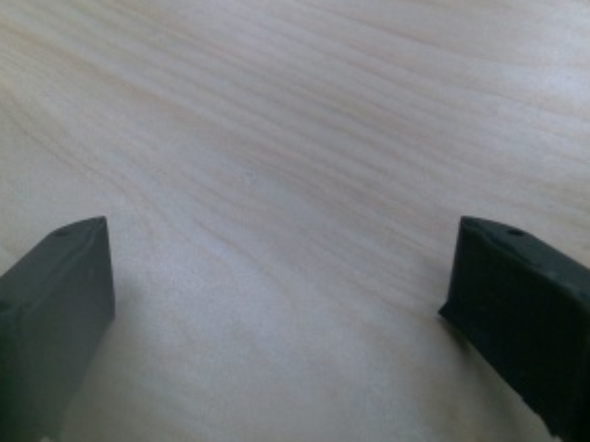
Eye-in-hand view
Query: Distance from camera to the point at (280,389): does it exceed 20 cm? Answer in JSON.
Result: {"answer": false}
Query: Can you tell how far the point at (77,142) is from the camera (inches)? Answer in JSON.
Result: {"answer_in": 4.7}
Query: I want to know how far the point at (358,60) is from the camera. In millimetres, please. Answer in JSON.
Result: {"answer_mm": 144}
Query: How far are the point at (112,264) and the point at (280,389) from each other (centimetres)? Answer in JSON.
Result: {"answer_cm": 4.9}
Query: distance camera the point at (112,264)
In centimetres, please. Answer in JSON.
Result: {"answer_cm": 10.4}
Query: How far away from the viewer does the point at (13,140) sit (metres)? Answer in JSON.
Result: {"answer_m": 0.117}
